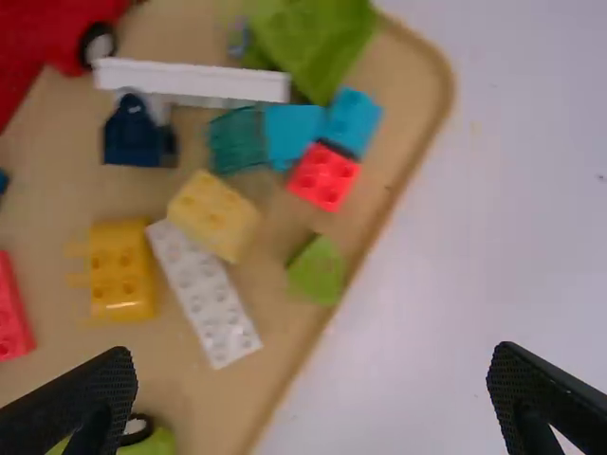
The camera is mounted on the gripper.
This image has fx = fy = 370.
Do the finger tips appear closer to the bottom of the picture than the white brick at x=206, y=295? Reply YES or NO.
YES.
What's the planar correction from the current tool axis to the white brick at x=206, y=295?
Left by 6.5 cm; down by 6.2 cm.
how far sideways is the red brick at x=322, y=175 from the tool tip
Right by 0.6 cm.
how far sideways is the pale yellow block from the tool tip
Left by 5.7 cm.
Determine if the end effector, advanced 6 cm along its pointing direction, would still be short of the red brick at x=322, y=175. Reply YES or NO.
YES.
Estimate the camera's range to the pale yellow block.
About 21.3 cm.
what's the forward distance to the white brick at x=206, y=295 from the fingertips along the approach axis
About 11.6 cm.
